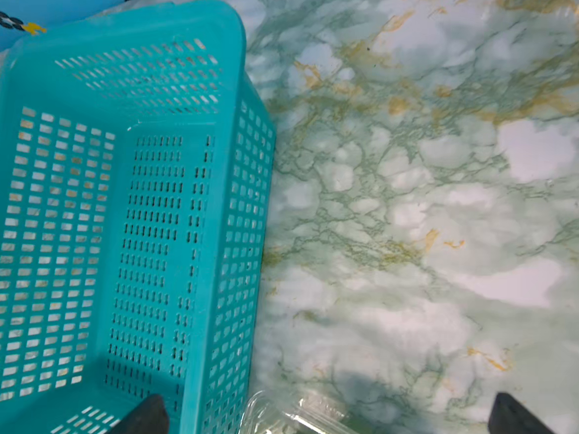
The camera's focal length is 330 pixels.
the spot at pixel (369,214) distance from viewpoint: 26 centimeters
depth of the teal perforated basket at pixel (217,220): 20 centimeters
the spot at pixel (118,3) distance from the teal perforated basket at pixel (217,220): 39 centimeters
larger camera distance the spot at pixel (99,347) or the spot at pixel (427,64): the spot at pixel (99,347)
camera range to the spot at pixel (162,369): 33 centimeters
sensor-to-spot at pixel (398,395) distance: 23 centimeters
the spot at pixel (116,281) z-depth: 37 centimeters
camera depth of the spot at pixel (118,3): 45 centimeters
